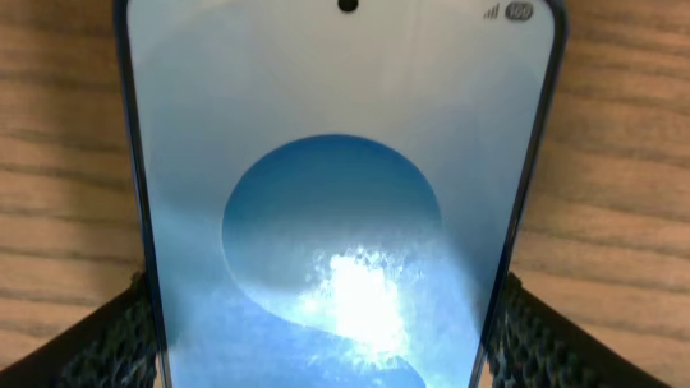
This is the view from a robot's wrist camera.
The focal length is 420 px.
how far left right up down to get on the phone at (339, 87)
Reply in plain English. Jog 0.3 cm right and 5.3 cm up.
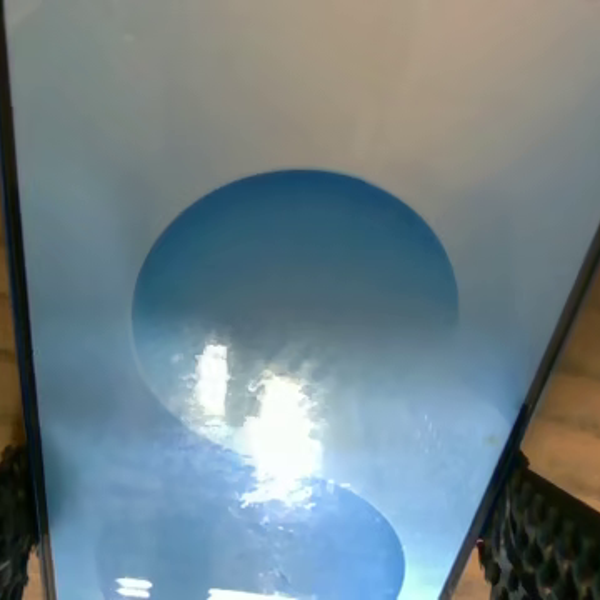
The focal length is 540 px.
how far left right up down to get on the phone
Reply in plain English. Jog 0.7 cm right and 5.6 cm up.
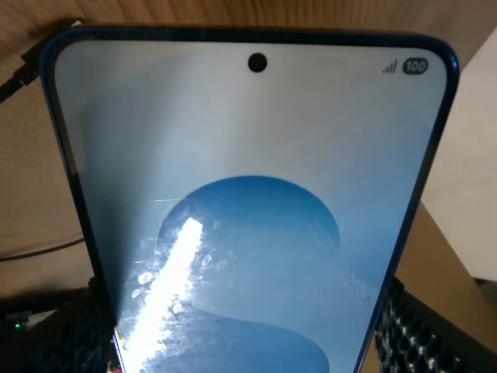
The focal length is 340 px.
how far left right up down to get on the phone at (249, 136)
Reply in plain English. Jog 0.1 cm right and 5.2 cm up.
